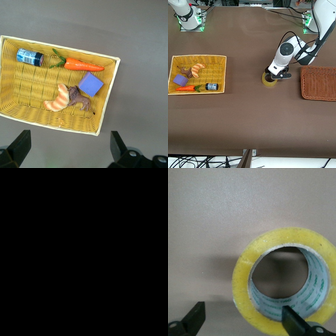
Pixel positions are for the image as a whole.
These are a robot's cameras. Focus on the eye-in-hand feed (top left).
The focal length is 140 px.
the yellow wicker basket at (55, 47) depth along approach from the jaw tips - 29cm.
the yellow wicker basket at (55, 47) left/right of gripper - Left.
